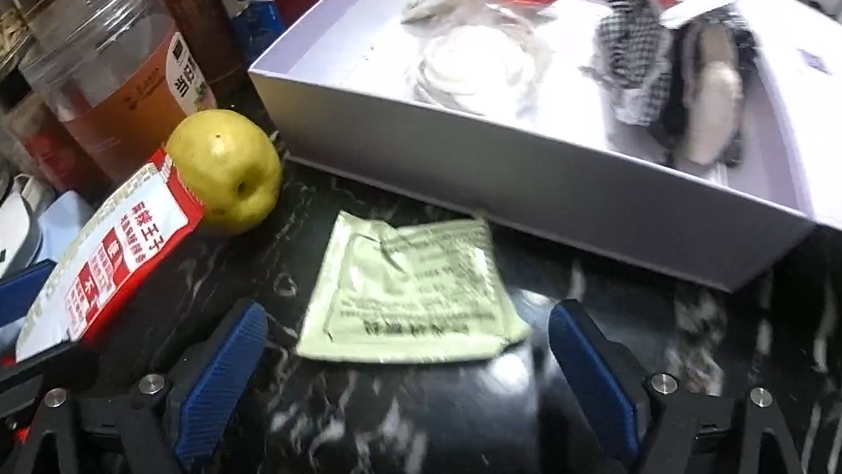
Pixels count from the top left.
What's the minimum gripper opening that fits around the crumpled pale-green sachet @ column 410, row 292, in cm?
7.1

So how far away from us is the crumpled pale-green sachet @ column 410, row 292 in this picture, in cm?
13.3

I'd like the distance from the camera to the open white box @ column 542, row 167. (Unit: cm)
11.7

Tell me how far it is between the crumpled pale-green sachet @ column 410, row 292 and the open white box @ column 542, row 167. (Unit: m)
0.062

